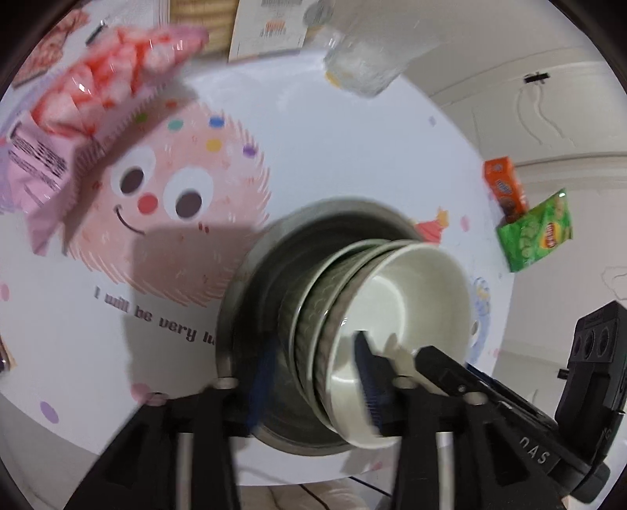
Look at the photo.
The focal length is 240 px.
Prompt: How far into the scene is the surface at x=213, y=297, counting from the camera?
Response: ~16.0 cm

Prompt: How far away from the viewer does the surface at x=476, y=244 sit?
Response: ~31.2 cm

Prompt: Range to the surface at x=247, y=142?
Response: ~16.4 cm

Prompt: How far back from the lens is the surface at x=214, y=134?
Response: ~15.2 cm

Prompt: How far into the scene is the surface at x=428, y=407, counting from the camera?
Response: ~6.1 cm

Prompt: Estimate depth: the surface at x=174, y=360.
Response: ~14.7 cm

